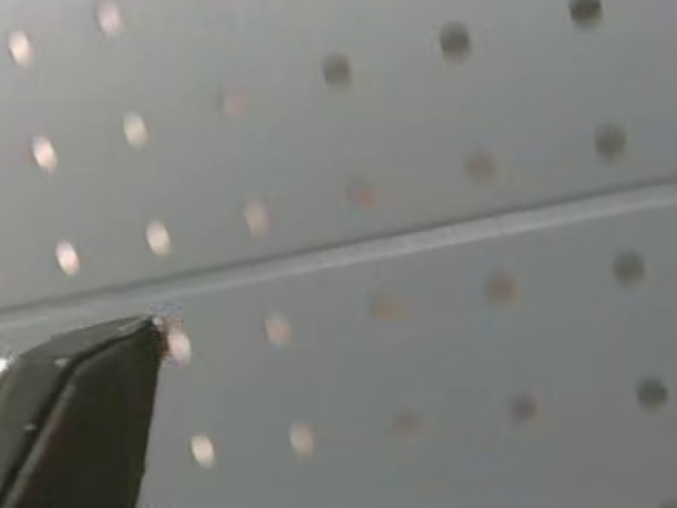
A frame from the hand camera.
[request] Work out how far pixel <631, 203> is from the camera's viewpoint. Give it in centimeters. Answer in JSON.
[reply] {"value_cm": 17.6}
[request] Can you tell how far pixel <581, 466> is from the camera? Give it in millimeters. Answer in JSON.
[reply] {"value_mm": 188}
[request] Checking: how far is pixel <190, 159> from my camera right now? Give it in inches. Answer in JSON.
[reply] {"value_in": 7.9}
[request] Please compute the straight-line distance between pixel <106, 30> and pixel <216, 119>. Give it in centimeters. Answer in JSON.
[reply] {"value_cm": 3.4}
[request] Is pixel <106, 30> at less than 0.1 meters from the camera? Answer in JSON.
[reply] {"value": false}
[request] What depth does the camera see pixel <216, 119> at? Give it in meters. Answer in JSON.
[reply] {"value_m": 0.196}
